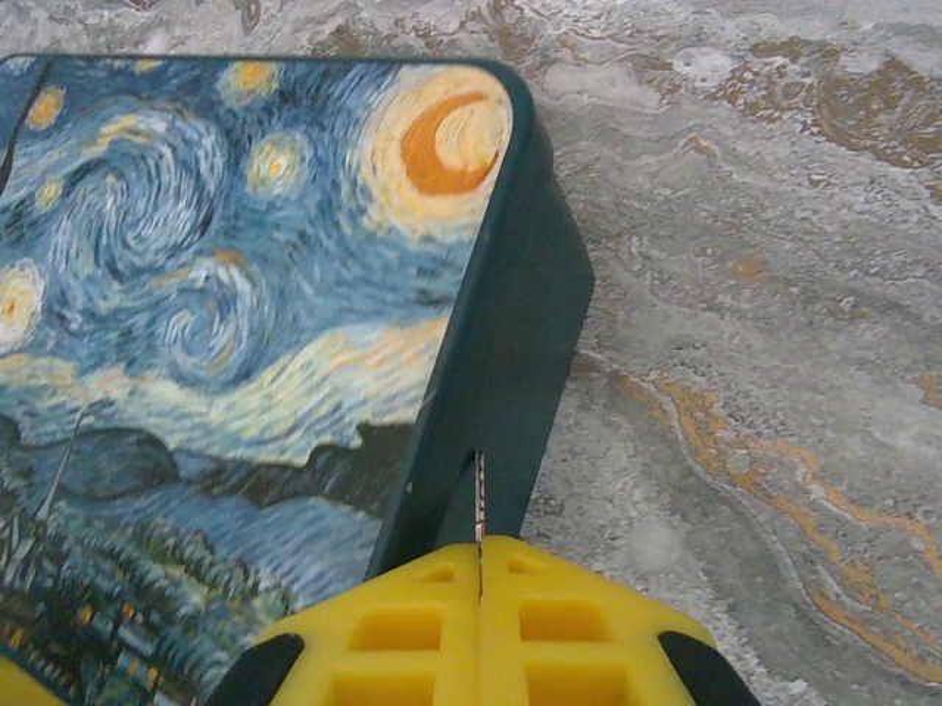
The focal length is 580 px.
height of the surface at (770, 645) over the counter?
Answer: It's 0 millimetres up.
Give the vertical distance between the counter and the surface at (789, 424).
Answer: It's 0 millimetres up.
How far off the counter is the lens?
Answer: The camera is at 153 millimetres.
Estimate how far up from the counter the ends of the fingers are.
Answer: The tips are 60 millimetres up.
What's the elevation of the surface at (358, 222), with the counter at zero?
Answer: Its height is 73 millimetres.
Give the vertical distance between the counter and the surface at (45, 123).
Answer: Its height is 72 millimetres.
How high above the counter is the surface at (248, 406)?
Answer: It's 73 millimetres up.
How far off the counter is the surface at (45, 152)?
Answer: Its height is 72 millimetres.
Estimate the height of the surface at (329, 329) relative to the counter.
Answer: Its height is 73 millimetres.
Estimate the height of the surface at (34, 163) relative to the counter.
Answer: Its height is 72 millimetres.
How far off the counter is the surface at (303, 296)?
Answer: Its height is 73 millimetres.
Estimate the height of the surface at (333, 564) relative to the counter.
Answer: Its height is 73 millimetres.
